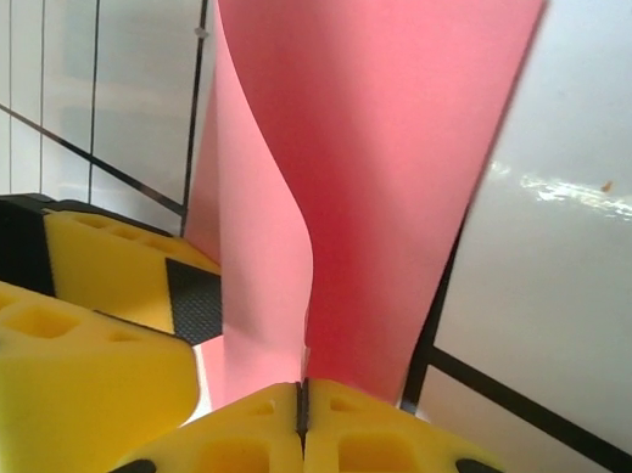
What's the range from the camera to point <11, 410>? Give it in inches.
2.9 inches.

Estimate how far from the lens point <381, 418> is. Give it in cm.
7.4 centimeters.

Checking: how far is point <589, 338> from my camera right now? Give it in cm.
7.3 centimeters.

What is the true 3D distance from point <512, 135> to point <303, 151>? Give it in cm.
5.1 centimeters.

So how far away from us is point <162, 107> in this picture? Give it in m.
0.171 meters.

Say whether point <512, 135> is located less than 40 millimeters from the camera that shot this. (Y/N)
N.

